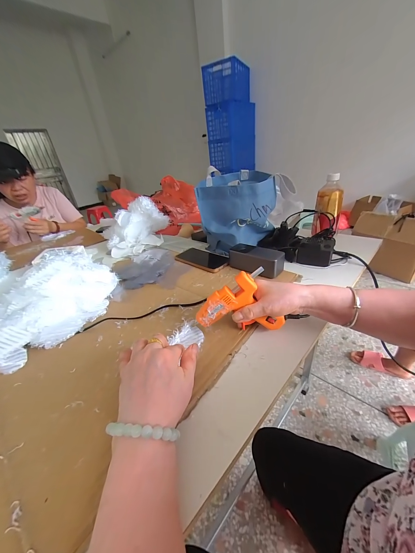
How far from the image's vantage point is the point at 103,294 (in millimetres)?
472

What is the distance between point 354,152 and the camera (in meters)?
0.999

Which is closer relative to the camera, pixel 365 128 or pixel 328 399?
pixel 365 128

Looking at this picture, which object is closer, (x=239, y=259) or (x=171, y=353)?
(x=171, y=353)

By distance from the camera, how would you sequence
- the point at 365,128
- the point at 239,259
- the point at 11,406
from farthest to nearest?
1. the point at 365,128
2. the point at 239,259
3. the point at 11,406

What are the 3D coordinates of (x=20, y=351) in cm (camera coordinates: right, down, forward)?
(-31.7, 12.8, 35.5)

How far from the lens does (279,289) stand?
319mm

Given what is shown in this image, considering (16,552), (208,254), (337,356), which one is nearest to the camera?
(16,552)

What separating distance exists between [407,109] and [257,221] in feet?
2.656

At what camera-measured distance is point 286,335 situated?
13.56 inches

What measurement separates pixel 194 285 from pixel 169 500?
14.41 inches

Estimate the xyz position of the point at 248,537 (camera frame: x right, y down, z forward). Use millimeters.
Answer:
(132, 849, 678)

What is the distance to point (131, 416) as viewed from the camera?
205mm

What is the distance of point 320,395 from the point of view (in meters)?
1.021

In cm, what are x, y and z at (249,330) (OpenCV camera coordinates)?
(7.2, 9.3, 35.6)

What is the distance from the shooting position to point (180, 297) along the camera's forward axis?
18.06 inches

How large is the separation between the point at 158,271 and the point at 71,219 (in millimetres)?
1119

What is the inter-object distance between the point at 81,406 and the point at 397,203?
2.584 meters

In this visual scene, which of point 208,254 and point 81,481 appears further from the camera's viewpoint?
point 208,254

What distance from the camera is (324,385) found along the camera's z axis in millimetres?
1065

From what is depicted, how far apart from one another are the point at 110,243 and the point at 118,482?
28.62 inches

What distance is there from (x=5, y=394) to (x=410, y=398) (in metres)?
1.451

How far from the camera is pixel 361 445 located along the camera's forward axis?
33.17 inches
